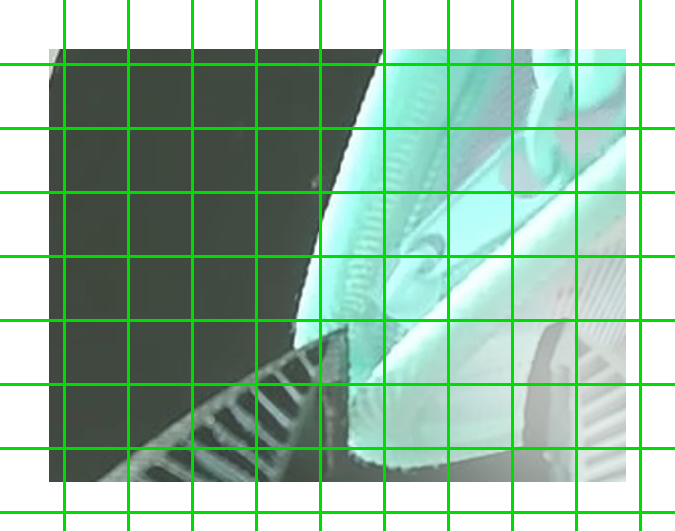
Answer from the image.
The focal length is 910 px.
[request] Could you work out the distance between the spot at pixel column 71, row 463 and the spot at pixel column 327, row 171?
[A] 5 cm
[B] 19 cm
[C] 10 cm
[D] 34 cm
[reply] B
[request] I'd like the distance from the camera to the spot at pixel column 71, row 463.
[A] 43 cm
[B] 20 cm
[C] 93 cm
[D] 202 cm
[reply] A
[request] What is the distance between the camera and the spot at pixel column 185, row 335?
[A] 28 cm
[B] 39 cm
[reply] B
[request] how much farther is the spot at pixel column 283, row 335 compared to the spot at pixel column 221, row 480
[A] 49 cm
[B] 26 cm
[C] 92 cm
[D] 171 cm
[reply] B
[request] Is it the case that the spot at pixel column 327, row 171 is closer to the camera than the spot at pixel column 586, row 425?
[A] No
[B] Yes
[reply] A
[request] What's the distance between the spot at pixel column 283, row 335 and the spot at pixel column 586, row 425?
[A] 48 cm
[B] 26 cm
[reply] B
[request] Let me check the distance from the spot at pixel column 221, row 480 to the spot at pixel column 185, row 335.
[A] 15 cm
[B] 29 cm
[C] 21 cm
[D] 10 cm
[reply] B
